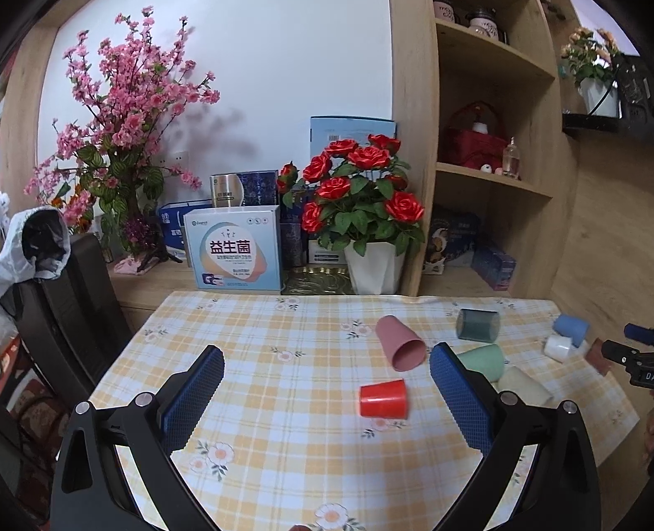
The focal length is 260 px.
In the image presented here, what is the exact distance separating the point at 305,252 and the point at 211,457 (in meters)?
0.694

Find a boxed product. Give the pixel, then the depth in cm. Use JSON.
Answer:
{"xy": [234, 253], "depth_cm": 68.0}

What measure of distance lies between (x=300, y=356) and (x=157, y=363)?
0.971 feet

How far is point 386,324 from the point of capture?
473mm

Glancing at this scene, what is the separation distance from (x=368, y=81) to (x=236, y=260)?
74.8cm

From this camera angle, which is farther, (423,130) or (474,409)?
(423,130)

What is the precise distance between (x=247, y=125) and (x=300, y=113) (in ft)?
0.651

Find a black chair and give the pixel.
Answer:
(66, 303)

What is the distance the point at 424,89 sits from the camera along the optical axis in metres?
0.456

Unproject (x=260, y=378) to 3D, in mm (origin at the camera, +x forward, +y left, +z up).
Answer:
(404, 116, -197)

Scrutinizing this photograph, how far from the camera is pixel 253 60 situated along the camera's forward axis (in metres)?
0.677

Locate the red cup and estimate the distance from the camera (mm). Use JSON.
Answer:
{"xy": [383, 399], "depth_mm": 314}

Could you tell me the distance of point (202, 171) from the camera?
85.9cm

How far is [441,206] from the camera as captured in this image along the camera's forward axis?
2.754 feet

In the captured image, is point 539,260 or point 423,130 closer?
point 423,130

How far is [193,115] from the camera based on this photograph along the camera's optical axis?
0.761 meters

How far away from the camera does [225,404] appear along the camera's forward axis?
1.125 ft

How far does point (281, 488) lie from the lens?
22.6 centimetres

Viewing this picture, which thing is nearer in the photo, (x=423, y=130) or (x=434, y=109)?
(x=434, y=109)

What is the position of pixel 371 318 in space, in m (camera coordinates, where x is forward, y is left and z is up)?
(0.571, -0.102, -0.122)
